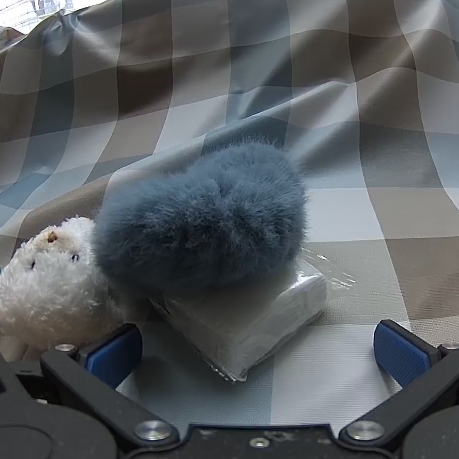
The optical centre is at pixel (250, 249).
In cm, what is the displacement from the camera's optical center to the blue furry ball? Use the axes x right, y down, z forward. (-1.2, -0.6, 12.1)
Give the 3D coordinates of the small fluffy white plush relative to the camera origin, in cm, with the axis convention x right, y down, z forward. (-8.6, 2.4, 13.2)
